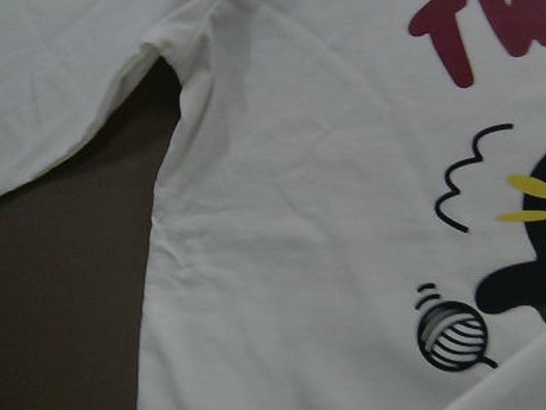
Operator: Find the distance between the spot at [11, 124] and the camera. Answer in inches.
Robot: 15.7 in
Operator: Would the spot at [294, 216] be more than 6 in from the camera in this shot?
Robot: yes
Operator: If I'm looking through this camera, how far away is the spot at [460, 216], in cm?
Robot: 29.5 cm
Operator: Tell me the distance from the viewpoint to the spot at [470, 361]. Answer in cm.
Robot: 28.4 cm
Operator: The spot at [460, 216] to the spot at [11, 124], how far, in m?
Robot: 0.274 m
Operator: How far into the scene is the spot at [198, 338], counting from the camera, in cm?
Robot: 33.3 cm
